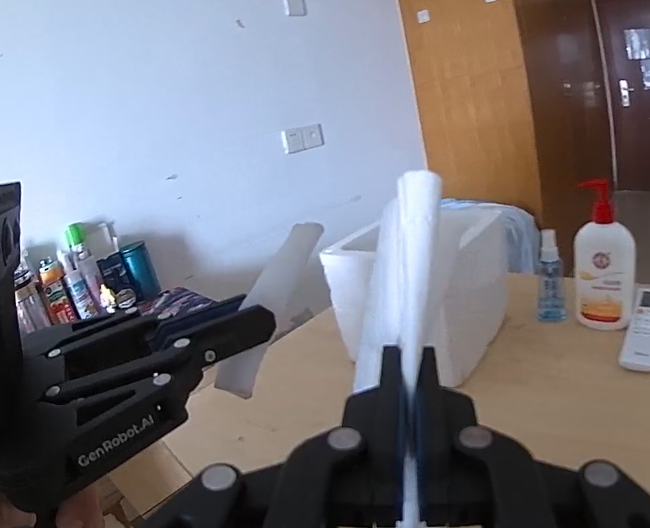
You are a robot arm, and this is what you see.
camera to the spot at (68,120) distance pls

The z-distance from the camera to the spot at (68,120) is 35.8 inches.

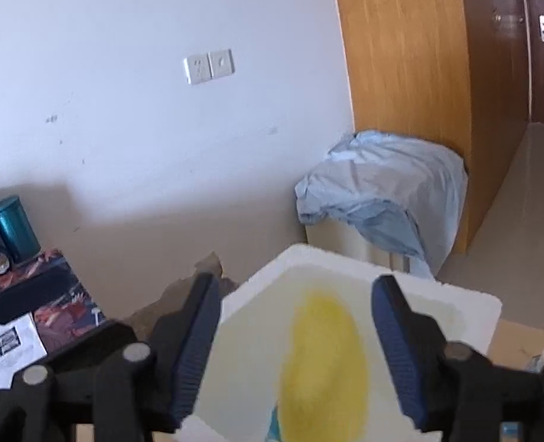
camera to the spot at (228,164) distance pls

The z-distance from the camera to the spot at (228,164) is 48.5 inches.

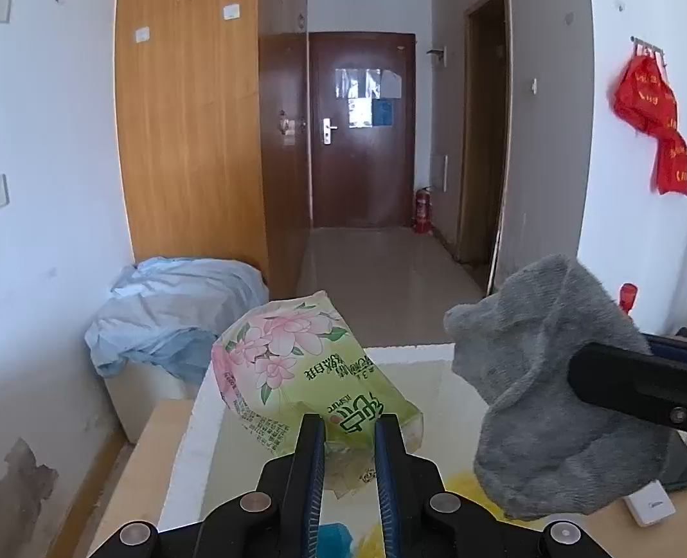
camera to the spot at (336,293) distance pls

The z-distance from the camera to the spot at (336,293) is 102.0 inches.

